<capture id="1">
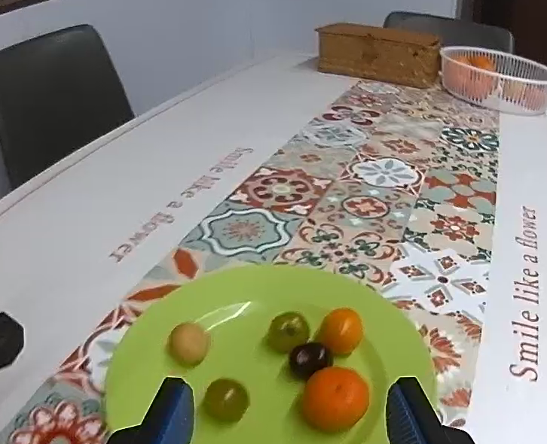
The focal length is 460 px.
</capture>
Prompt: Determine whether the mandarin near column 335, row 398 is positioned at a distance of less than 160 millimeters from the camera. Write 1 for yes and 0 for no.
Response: 0

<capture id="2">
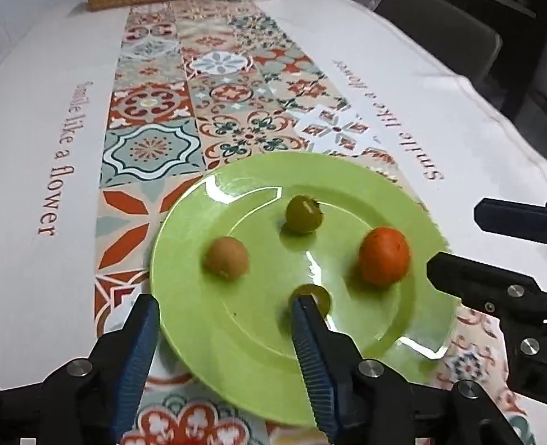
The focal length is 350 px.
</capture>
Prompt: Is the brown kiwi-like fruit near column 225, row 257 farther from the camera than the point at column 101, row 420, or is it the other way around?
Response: the brown kiwi-like fruit near column 225, row 257

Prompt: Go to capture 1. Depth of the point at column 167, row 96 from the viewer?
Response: 1548 millimeters

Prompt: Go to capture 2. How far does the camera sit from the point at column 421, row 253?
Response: 250 millimeters

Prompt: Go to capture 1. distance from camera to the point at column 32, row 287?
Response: 399 millimeters

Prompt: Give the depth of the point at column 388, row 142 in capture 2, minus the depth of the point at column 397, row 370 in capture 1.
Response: 72 millimeters

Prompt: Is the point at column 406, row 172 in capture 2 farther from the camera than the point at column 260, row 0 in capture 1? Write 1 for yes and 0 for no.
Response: 0

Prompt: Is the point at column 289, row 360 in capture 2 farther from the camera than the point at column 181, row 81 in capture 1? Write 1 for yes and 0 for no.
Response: 0

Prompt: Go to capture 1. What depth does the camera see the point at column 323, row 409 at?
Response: 255 millimeters

